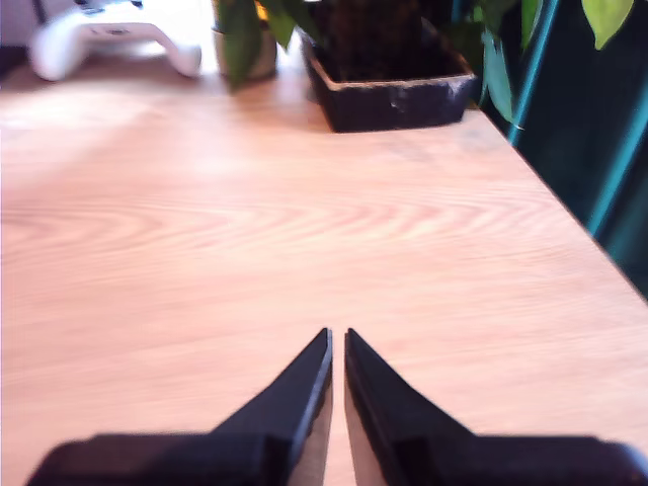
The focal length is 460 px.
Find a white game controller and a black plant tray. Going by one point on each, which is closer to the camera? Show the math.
White game controller: at (62, 45), depth ≈ 43.3 cm
Black plant tray: at (435, 100), depth ≈ 38.4 cm
Comparison: 38.4 < 43.3
Closer to the camera: black plant tray
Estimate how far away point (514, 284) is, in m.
0.264
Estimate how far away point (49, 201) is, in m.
0.306
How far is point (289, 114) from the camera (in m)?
0.409
